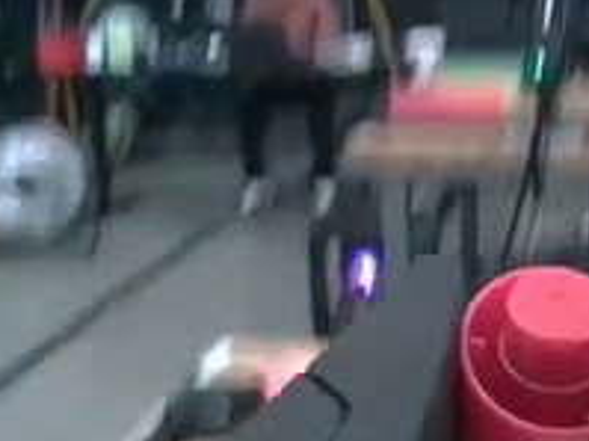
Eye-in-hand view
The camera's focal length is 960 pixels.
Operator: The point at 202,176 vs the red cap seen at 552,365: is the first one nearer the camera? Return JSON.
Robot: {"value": false}
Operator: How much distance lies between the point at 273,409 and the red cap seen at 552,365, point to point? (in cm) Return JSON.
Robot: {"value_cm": 2.8}
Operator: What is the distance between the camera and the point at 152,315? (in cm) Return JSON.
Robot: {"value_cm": 351.9}
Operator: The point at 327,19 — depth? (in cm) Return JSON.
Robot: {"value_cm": 415.0}
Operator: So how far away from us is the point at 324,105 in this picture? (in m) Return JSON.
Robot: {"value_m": 4.560}
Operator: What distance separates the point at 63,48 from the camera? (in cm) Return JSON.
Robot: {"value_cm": 444.9}
